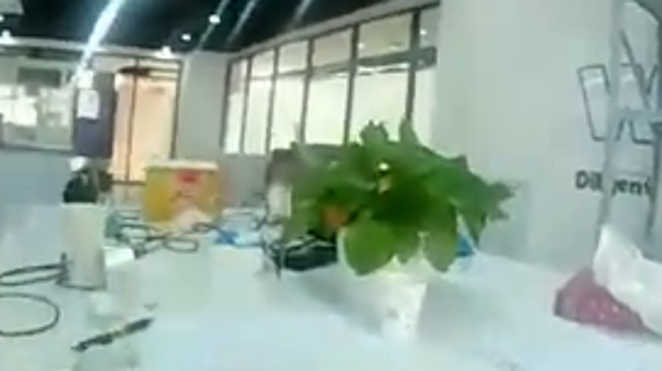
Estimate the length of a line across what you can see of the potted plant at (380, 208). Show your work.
True size ≈ 27.6 cm
Endpoints: (321, 163), (451, 263)
Size in the image = sqrt((451 - 321)^2 + (263 - 163)^2) = 164 px
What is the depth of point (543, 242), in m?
2.992
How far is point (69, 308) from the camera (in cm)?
64.2
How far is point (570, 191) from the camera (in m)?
2.882
